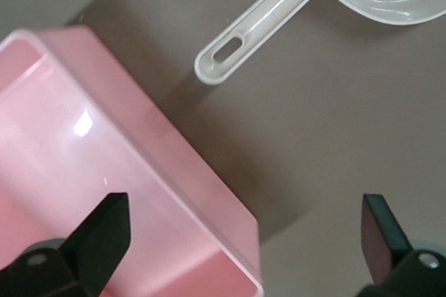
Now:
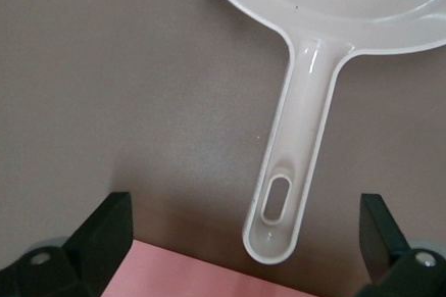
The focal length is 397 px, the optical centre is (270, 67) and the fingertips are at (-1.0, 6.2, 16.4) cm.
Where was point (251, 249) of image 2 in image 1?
[197, 66]
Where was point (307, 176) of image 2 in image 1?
[252, 48]
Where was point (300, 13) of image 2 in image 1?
out of view
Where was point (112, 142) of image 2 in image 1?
out of view
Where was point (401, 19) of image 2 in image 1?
[363, 0]
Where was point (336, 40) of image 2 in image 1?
out of view
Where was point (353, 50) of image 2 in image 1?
out of view
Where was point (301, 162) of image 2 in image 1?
[255, 38]
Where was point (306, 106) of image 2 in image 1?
[278, 8]
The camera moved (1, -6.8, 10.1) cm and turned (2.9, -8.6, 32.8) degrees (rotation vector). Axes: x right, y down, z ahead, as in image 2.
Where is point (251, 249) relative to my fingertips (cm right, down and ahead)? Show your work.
Match in image 1: (197, 66)
Lens distortion: small
With the camera's turn undone = (197, 66) rotated by (-2.9, 8.6, -32.8) degrees = (271, 108)
Shift in y = 108 - 249 = -141 px
Pixels from centre = 108 - 67 = 41 px
Depth = (focal length · move down - pixels from centre · move ahead) / shift = (397 · (-6.8) - 41 · 10.1) / (-141) = (-2699.6 - 414.1) / (-141) = -3113.7 / (-141) = 22.1 cm
Right of the camera = (x - centre x) · depth / focal length = (251 - 270) · 22.1 / 397 = -1.1 cm
Down from the camera = (y - centre y) · depth / focal length = (249 - 67) · 22.1 / 397 = 10.1 cm
Offset = (right, down, depth) - fingertips = (-1.1, 10.1, 22.1) - (-1.0, 6.2, 16.4) = (-0.1, 3.9, 5.7) cm
Between the fingers? no
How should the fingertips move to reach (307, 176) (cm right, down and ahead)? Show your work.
Match in image 1: (252, 48)
Lens distortion: small
With the camera's turn undone = (252, 48) rotated by (-2.9, 8.6, -32.8) degrees = (307, 63)
Shift in y = 63 - 176 = -113 px
Pixels from centre = 63 - 67 = -4 px
Depth = (focal length · move down - pixels from centre · move ahead) / shift = (397 · (-6.8) - (-4) · 10.1) / (-113) = (-2699.6 - (-40.4)) / (-113) = -2659.2 / (-113) = 23.5 cm
Right of the camera = (x - centre x) · depth / focal length = (307 - 270) · 23.5 / 397 = 2.2 cm
Down from the camera = (y - centre y) · depth / focal length = (176 - 67) · 23.5 / 397 = 6.5 cm
Offset = (right, down, depth) - fingertips = (2.2, 6.5, 23.5) - (-1.0, 6.2, 16.4) = (3.2, 0.3, 7.1) cm
Between the fingers? no
